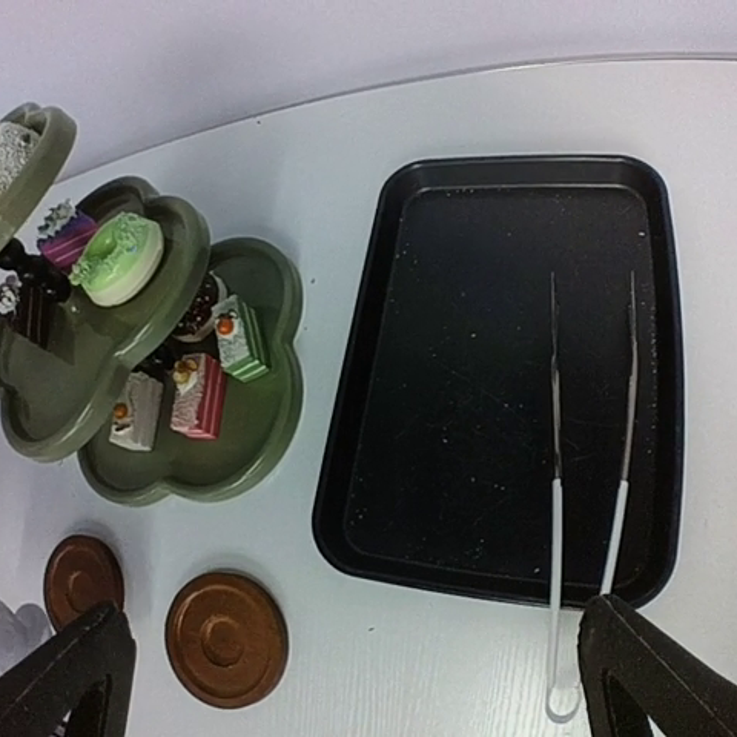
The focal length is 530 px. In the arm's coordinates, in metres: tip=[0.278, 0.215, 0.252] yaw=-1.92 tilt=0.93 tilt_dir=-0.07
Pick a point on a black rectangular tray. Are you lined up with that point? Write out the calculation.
Black rectangular tray: pixel (462, 384)
Going straight down, the gripper lands at: (490, 601)
Offset right in the image ≈ -0.010 m
Offset up in the image ≈ 0.153 m
Image right, in the arm's axes = (cos(yaw), sin(yaw)) = (cos(-1.92), sin(-1.92)) = (-0.342, -0.940)
Image up, in the arm's axes = (-sin(yaw), cos(yaw)) = (0.940, -0.342)
Move = offset right * image right + offset up * image up = -0.010 * (-0.342, -0.940) + 0.153 * (0.940, -0.342) = (0.147, -0.043) m
New position = tip + move = (0.278, 0.215) + (0.147, -0.043) = (0.425, 0.172) m
Length of the move = sqrt(0.147^2 + (-0.043)^2) = 0.153 m
Lined up (within 0.02 m)? 0.153 >= 0.02, so no
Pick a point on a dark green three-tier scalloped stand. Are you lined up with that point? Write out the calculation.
Dark green three-tier scalloped stand: pixel (271, 439)
Going straight down, the gripper lands at: (490, 601)
Offset right in the image ≈ -0.157 m
Offset up in the image ≈ 0.125 m
Image right, in the arm's axes = (cos(yaw), sin(yaw)) = (cos(-1.92), sin(-1.92)) = (-0.342, -0.940)
Image up, in the arm's axes = (-sin(yaw), cos(yaw)) = (0.940, -0.342)
Move = offset right * image right + offset up * image up = -0.157 * (-0.342, -0.940) + 0.125 * (0.940, -0.342) = (0.171, 0.105) m
New position = tip + move = (0.278, 0.215) + (0.171, 0.105) = (0.449, 0.320) m
Length of the move = sqrt(0.171^2 + 0.105^2) = 0.201 m
Lined up (within 0.02 m)? 0.201 >= 0.02, so no
